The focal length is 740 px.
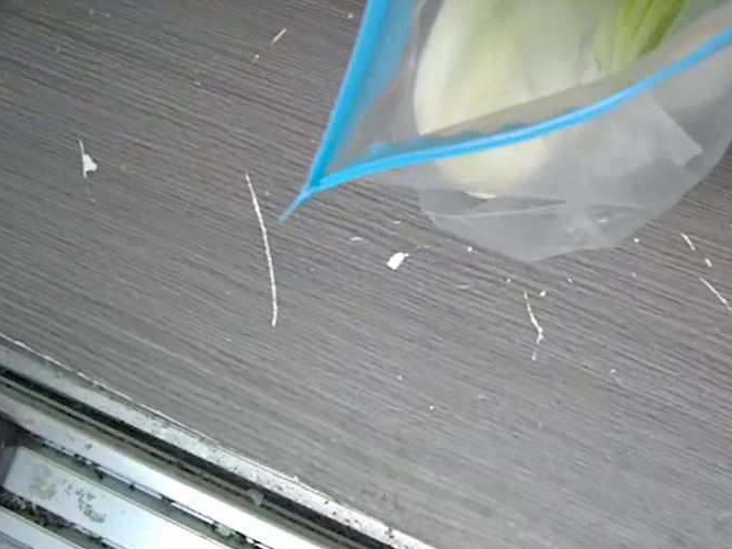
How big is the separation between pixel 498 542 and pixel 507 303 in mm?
105

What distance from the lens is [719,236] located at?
1.077ft

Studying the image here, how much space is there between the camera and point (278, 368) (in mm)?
409

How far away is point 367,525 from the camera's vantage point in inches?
15.28

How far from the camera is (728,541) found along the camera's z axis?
0.322 meters

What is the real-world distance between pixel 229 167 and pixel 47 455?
0.557ft

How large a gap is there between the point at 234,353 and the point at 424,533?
13.1 centimetres

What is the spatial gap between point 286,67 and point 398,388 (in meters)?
0.172

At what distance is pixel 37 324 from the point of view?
1.509 feet

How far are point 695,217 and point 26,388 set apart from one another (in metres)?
0.367

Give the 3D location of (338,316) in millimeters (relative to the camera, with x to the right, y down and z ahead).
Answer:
(-10, 19, 398)

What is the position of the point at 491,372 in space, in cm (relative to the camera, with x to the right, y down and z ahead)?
(6.4, 4.4, 36.8)

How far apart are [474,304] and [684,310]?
104mm

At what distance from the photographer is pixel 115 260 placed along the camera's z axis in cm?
44.6

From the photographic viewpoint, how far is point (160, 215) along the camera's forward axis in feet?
1.437

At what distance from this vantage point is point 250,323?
1.364 feet

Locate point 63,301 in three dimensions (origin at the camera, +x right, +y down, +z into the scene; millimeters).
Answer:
(-157, 10, 456)

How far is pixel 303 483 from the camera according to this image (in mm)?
401
